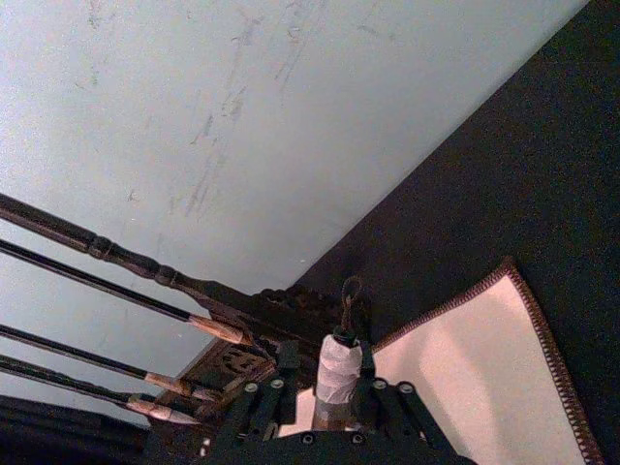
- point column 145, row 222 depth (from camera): 44.0cm
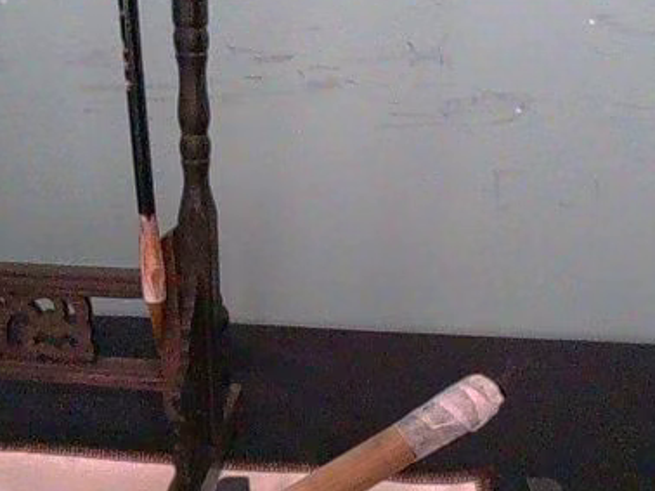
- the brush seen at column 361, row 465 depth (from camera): 20.7cm
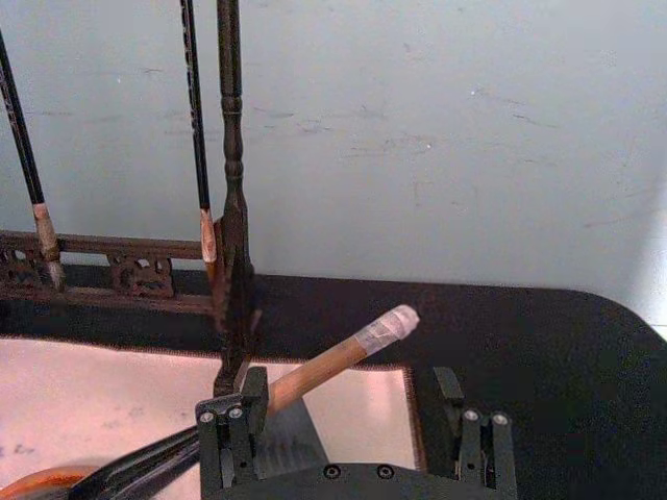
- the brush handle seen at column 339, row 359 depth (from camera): 21.1cm
